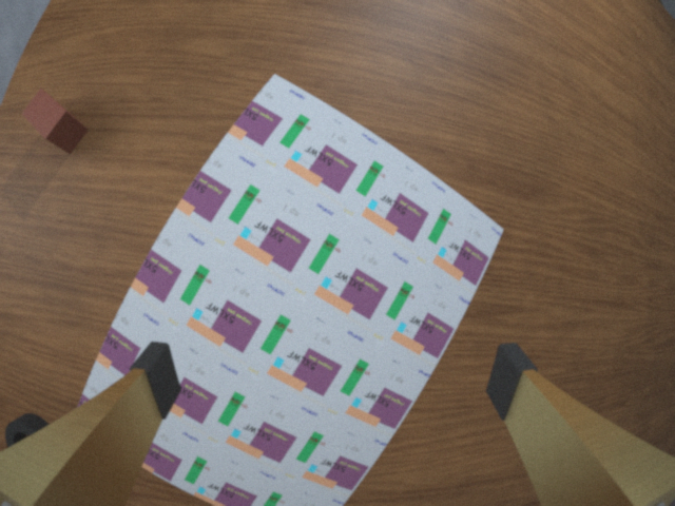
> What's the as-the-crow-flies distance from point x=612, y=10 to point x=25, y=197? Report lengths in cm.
It's about 80.3 centimetres.
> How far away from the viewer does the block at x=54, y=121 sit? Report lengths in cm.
15.5 centimetres, roughly.
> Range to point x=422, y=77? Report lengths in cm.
24.1 centimetres from the camera.
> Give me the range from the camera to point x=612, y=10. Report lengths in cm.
The depth is 33.0 centimetres.
